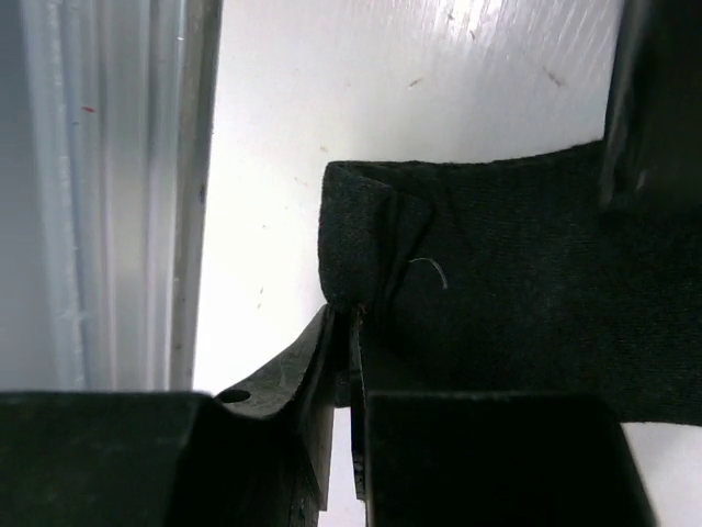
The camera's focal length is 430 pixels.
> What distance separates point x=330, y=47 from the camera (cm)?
Depth: 14 centimeters.
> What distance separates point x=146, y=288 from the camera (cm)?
Depth: 22 centimeters.
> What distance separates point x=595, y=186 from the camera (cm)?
Depth: 12 centimeters.
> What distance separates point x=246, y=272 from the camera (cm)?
Depth: 19 centimeters.
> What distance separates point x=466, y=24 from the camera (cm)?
Depth: 12 centimeters.
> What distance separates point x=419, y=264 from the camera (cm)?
Depth: 15 centimeters.
